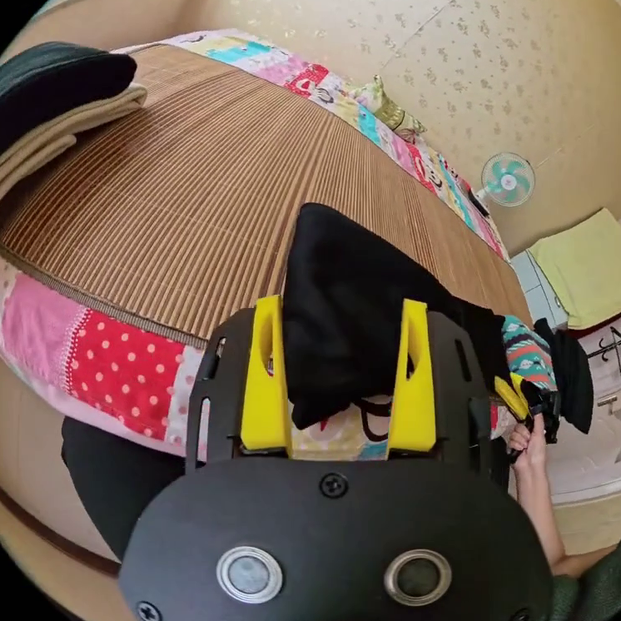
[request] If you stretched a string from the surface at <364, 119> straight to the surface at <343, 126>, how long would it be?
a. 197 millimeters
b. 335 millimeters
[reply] b. 335 millimeters
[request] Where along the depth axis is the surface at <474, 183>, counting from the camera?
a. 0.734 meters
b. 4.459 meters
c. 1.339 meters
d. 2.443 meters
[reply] c. 1.339 meters
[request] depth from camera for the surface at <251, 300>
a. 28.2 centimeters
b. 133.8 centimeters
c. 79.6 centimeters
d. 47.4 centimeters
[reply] a. 28.2 centimeters
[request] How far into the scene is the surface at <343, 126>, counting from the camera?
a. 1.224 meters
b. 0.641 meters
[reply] b. 0.641 meters
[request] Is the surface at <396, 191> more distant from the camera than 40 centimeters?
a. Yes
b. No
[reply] a. Yes
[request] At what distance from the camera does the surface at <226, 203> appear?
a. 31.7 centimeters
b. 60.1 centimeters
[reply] a. 31.7 centimeters
